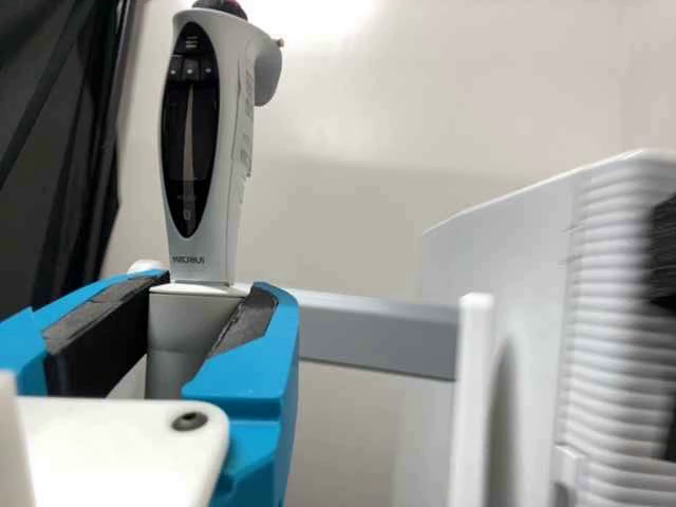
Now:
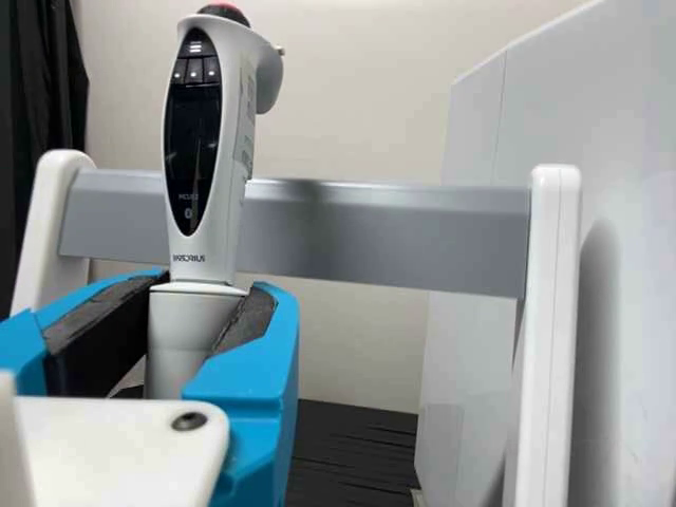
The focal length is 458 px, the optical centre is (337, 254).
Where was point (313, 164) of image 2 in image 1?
[306, 287]
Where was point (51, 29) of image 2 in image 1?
[97, 162]
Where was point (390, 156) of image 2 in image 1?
[373, 286]
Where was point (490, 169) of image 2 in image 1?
[447, 298]
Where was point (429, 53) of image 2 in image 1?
[408, 207]
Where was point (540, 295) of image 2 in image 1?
[467, 377]
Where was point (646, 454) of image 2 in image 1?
[539, 493]
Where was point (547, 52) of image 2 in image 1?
[479, 223]
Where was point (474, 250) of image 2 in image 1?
[426, 346]
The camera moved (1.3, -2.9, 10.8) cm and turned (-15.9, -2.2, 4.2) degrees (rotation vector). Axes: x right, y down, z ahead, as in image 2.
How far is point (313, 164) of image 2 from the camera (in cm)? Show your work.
Same point in image 1: (306, 287)
Lens distortion: small
With the camera's turn undone = (306, 287) rotated by (15.9, 2.2, -4.2) degrees = (321, 160)
Shift in x = 321 - 313 = 8 px, too small to triangulate
Estimated depth: about 88.3 cm
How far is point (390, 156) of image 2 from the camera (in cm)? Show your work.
Same point in image 1: (373, 286)
Lens distortion: small
With the camera's turn undone = (373, 286) rotated by (15.9, 2.2, -4.2) degrees = (389, 154)
Shift in y = 154 - 156 = -2 px, too small to triangulate
Estimated depth: about 84.7 cm
